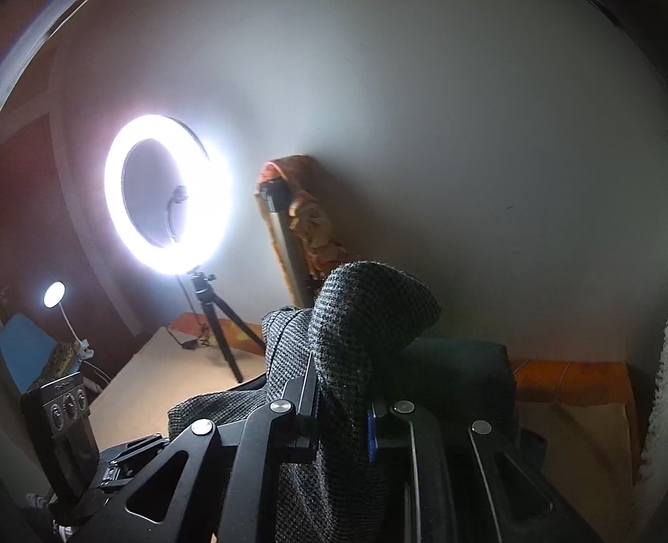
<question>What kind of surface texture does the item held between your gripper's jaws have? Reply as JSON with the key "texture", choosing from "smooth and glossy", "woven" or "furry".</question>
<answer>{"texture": "woven"}</answer>
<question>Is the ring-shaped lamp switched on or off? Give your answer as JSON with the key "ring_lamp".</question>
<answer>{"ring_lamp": "on"}</answer>
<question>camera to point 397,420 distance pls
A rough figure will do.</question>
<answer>8 centimetres</answer>
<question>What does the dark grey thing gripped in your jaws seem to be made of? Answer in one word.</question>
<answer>Fabric</answer>
